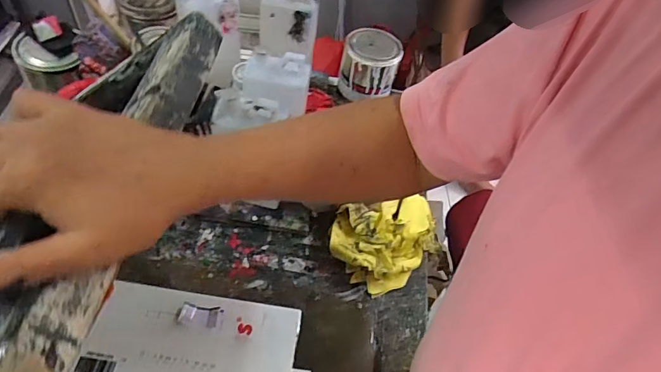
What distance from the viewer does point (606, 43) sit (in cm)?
26.2

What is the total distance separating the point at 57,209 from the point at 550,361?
0.963 ft

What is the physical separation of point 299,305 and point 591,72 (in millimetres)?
513

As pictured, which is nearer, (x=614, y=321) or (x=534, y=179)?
(x=614, y=321)

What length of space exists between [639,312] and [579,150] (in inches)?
3.75

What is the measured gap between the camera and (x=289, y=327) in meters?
0.646

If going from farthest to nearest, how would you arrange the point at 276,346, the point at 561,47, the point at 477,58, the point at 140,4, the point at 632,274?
the point at 140,4
the point at 276,346
the point at 477,58
the point at 561,47
the point at 632,274

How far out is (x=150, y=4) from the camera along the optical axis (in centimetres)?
77.0

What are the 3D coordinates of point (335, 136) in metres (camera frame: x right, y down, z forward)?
(0.004, -0.041, 0.371)

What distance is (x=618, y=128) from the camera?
24.8 centimetres

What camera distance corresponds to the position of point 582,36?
277 millimetres

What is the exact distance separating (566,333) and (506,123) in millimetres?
151

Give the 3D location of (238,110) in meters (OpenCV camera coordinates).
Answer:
(-0.123, -0.101, 0.600)

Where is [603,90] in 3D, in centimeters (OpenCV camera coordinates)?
(16.0, -5.6, 26.2)

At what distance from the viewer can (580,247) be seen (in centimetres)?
25.6

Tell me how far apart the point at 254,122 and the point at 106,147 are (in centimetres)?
33.6

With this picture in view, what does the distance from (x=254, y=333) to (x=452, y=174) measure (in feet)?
1.288

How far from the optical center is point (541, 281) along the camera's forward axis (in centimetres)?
27.3

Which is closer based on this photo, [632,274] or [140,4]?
[632,274]

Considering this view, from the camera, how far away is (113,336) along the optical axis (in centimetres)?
59.7

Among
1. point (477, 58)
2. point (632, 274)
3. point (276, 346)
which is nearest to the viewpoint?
point (632, 274)

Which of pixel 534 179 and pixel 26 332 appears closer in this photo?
pixel 26 332

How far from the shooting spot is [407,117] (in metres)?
0.401
